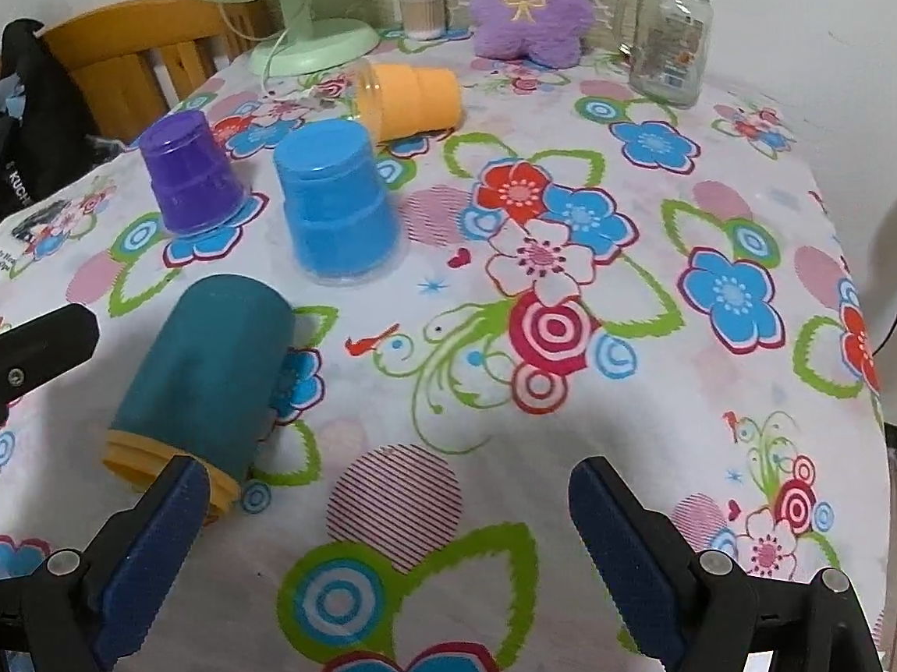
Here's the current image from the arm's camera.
Would pulling the blue cup near x=337, y=206 toward the purple cup near x=198, y=192 mean dragging it to the left in the image? Format: JSON
Answer: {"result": "yes"}
After a 90-degree clockwise rotation of the image, is the purple cup near x=198, y=192 positioned above or below the orange cup near x=402, y=100? Format: JSON
Answer: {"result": "above"}
